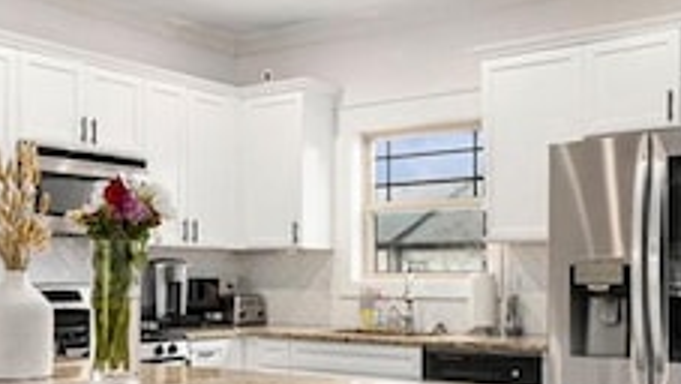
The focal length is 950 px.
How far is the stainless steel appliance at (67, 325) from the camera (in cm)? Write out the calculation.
Edge pixels: (62, 282), (74, 359)
True size ≈ 39.2 cm
Size in the image = sqrt((74 - 62)^2 + (359 - 282)^2) = 78 px
Distance from the camera = focal length * true size / size in the image = 950 * 39.2 / 78 = 477.4 cm
